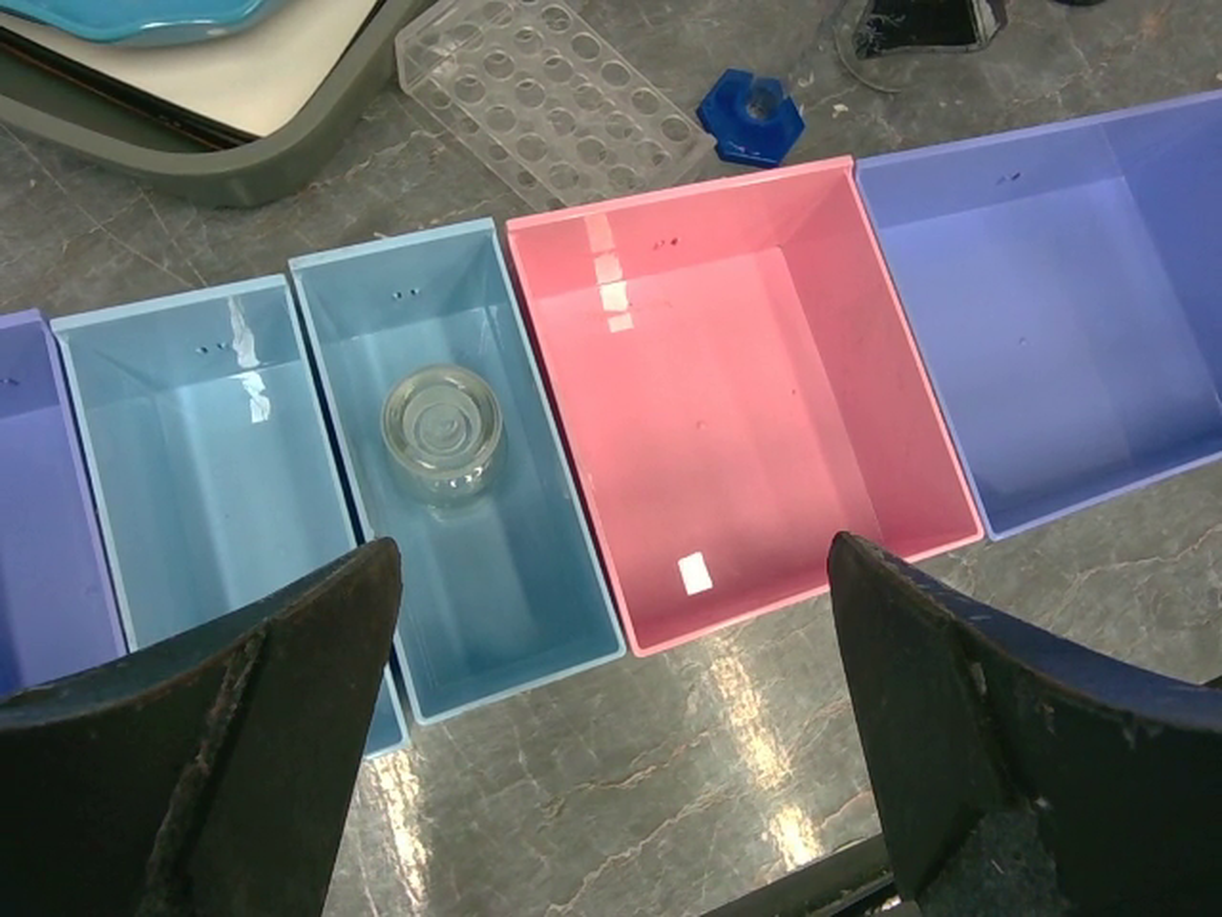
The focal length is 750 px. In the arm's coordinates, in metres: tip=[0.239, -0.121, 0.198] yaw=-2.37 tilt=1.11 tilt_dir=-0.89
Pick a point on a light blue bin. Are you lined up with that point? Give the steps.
Light blue bin: at (516, 574)
Where the gripper would land if it went straight down: (544, 595)
Gap right in the picture ≈ -0.012 m
Gap up in the picture ≈ 0.009 m
Picture right, in the arm's axes = (cos(yaw), sin(yaw)) = (cos(-2.37), sin(-2.37)) = (-0.717, -0.697)
Picture up, in the arm's axes = (-sin(yaw), cos(yaw)) = (0.697, -0.717)
Move = gap right × picture right + gap up × picture up = -0.012 × (-0.717, -0.697) + 0.009 × (0.697, -0.717) = (0.015, 0.002) m
Target = tip + move = (0.239, -0.121) + (0.015, 0.002) = (0.254, -0.119) m
Length of the move = √(0.015² + 0.002²) = 0.015 m
Lined up (within 0.02 m)? 0.015 < 0.02, so yes
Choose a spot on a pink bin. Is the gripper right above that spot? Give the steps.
Pink bin: at (726, 344)
Where the gripper would land if it went straight down: (544, 595)
Gap right in the picture ≈ 0.085 m
Gap up in the picture ≈ 0.121 m
Picture right, in the arm's axes = (cos(yaw), sin(yaw)) = (cos(-2.37), sin(-2.37)) = (-0.717, -0.697)
Picture up, in the arm's axes = (-sin(yaw), cos(yaw)) = (0.697, -0.717)
Move = gap right × picture right + gap up × picture up = 0.085 × (-0.717, -0.697) + 0.121 × (0.697, -0.717) = (0.023, -0.146) m
Target = tip + move = (0.239, -0.121) + (0.023, -0.146) = (0.262, -0.267) m
Length of the move = √(0.023² + (-0.146)²) = 0.148 m
Lined up (within 0.02 m)? 0.148 ≥ 0.02, so no
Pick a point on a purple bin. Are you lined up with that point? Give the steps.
Purple bin: at (1070, 287)
Where the gripper would land if it went straight down: (544, 595)
Gap right in the picture ≈ 0.285 m
Gap up in the picture ≈ 0.168 m
Picture right, in the arm's axes = (cos(yaw), sin(yaw)) = (cos(-2.37), sin(-2.37)) = (-0.717, -0.697)
Picture up, in the arm's axes = (-sin(yaw), cos(yaw)) = (0.697, -0.717)
Move = gap right × picture right + gap up × picture up = 0.285 × (-0.717, -0.697) + 0.168 × (0.697, -0.717) = (-0.087, -0.319) m
Target = tip + move = (0.239, -0.121) + (-0.087, -0.319) = (0.152, -0.440) m
Length of the move = √((-0.087)² + (-0.319)²) = 0.331 m
Lined up (within 0.02 m)? 0.331 ≥ 0.02, so no
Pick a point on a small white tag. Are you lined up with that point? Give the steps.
Small white tag: at (692, 570)
Where the gripper would land if it went straight down: (544, 595)
Gap right in the picture ≈ 0.066 m
Gap up in the picture ≈ 0.012 m
Picture right, in the arm's axes = (cos(yaw), sin(yaw)) = (cos(-2.37), sin(-2.37)) = (-0.717, -0.697)
Picture up, in the arm's axes = (-sin(yaw), cos(yaw)) = (0.697, -0.717)
Move = gap right × picture right + gap up × picture up = 0.066 × (-0.717, -0.697) + 0.012 × (0.697, -0.717) = (-0.039, -0.055) m
Target = tip + move = (0.239, -0.121) + (-0.039, -0.055) = (0.200, -0.176) m
Length of the move = √((-0.039)² + (-0.055)²) = 0.067 m
Lined up (within 0.02 m)? 0.067 ≥ 0.02, so no
